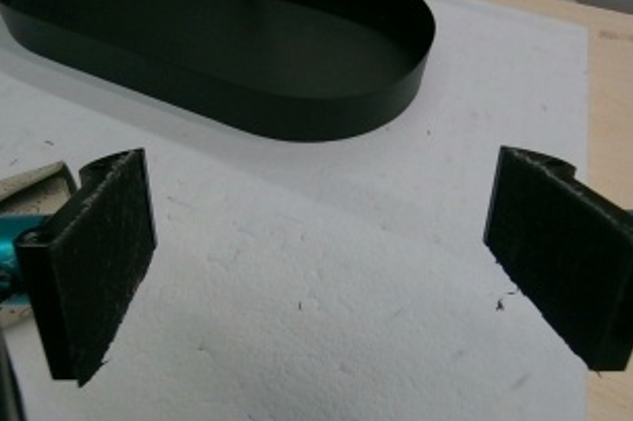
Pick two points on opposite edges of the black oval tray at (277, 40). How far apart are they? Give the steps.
Real size: about 24.7 cm
Opposite edges: (25, 45), (428, 45)
Apparent size = 428 - 25 = 403 px
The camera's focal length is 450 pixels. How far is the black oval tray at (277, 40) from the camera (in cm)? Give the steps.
Distance from the camera = focal length * real size / apparent size = 450 * 24.7 / 403 = 27.6 cm
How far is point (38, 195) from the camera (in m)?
0.183
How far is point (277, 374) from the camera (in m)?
0.163
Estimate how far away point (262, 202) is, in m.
0.214
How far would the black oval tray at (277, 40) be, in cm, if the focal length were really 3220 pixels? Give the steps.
Distance from the camera = focal length * real size / apparent size = 3220 * 24.7 / 403 = 197.4 cm
